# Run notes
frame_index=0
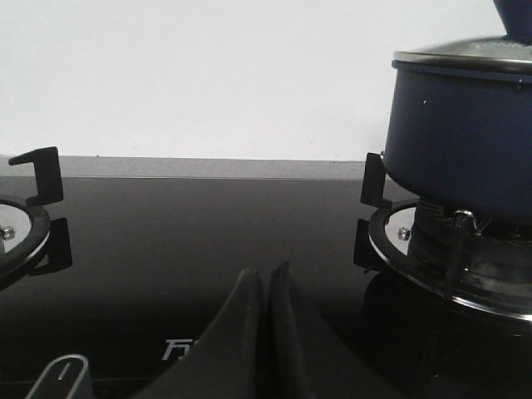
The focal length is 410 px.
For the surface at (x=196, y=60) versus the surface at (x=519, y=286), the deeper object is the surface at (x=196, y=60).
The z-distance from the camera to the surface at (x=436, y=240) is 29.5 cm.
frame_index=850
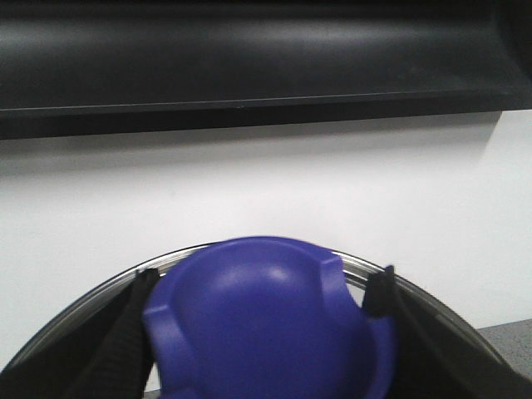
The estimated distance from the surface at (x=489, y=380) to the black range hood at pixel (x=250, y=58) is 31.5 cm.
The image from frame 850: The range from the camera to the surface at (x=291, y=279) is 10.7 cm.
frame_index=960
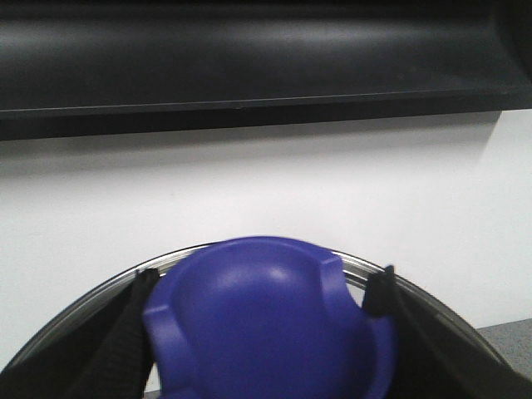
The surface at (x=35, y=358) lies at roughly 6.7 cm from the camera.
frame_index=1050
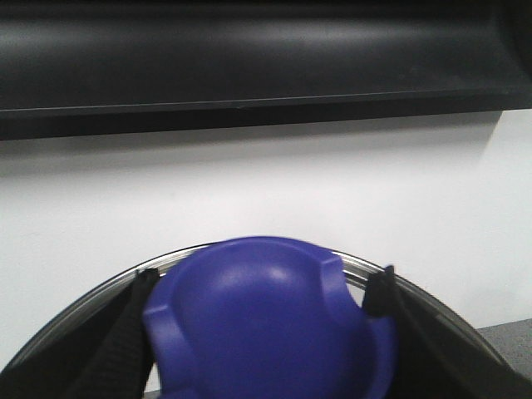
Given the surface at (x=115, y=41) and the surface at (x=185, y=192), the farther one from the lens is the surface at (x=185, y=192).
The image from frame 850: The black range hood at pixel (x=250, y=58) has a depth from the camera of 34.4 cm.
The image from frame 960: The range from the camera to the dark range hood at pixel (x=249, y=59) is 34.4 cm.
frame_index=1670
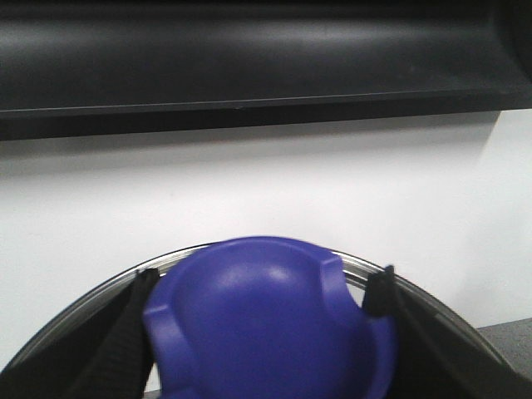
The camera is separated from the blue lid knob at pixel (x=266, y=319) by 10.2 cm.
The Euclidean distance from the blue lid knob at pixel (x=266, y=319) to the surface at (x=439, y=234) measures 43.6 cm.
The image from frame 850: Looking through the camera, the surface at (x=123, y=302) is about 9.1 cm away.
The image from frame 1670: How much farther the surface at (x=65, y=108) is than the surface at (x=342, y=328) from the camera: 19.9 cm.
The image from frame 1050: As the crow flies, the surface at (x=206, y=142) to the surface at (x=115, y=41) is 11.7 cm.
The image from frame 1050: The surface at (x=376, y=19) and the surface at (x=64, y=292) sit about 39.3 cm from each other.
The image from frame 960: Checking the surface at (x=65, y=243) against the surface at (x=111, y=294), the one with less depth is the surface at (x=111, y=294).
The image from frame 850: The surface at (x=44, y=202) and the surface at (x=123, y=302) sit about 33.0 cm from each other.
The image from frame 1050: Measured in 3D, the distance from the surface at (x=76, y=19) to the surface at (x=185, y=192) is 17.3 cm.
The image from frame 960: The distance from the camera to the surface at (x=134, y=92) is 31.5 cm.
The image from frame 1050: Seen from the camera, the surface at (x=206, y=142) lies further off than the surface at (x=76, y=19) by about 7.2 cm.
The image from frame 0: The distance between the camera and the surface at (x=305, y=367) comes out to 6.2 cm.
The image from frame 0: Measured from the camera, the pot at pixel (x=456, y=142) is 24.7 cm away.
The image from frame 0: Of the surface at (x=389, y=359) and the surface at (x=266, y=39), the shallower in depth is the surface at (x=389, y=359).
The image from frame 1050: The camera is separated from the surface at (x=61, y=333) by 9.4 cm.
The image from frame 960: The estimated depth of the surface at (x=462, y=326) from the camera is 22.0 cm.
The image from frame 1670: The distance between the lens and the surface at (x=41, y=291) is 39.8 cm.
